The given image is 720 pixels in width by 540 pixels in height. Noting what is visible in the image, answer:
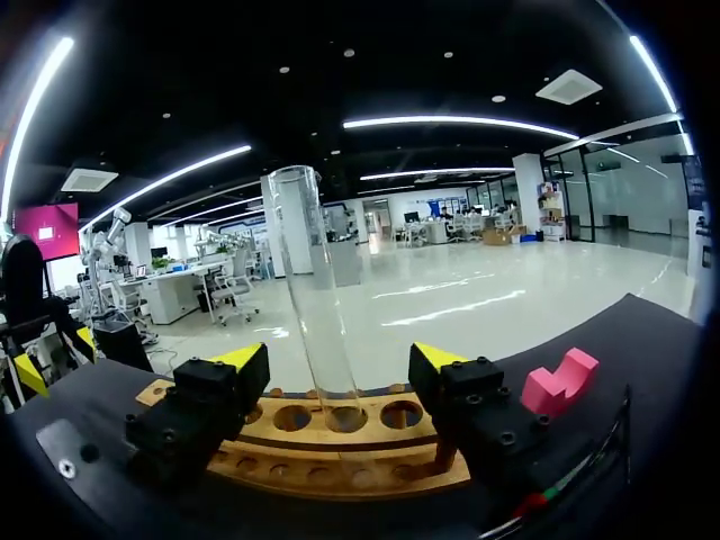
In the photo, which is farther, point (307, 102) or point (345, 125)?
point (345, 125)

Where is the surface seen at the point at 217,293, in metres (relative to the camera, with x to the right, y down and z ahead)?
(-1.664, 0.408, 2.773)

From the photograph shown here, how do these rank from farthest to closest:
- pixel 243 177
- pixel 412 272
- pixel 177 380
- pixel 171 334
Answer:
pixel 243 177
pixel 412 272
pixel 171 334
pixel 177 380

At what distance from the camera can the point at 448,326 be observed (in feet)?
6.55

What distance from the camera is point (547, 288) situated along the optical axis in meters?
2.19

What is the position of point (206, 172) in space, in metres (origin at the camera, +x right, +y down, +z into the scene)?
(-2.785, -1.791, 3.946)

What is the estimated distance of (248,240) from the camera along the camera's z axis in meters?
4.87

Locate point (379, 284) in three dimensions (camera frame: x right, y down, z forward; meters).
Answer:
(0.526, 0.342, 3.627)

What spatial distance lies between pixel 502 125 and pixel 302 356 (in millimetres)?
5181

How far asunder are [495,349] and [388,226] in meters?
3.83

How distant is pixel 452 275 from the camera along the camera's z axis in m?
3.44

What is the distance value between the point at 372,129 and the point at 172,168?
362.5cm

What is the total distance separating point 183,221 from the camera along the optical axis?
4846 mm

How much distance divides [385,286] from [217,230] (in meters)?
3.92

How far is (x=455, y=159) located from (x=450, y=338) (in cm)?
461.8

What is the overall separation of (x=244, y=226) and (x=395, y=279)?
3445 millimetres

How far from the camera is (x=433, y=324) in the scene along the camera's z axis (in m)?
2.10

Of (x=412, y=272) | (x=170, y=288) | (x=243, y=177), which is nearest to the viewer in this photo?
(x=170, y=288)

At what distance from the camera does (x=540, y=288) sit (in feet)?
7.40

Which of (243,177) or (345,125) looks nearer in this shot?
(345,125)

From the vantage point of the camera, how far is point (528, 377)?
0.14 m

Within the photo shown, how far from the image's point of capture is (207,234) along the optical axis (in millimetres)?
4197
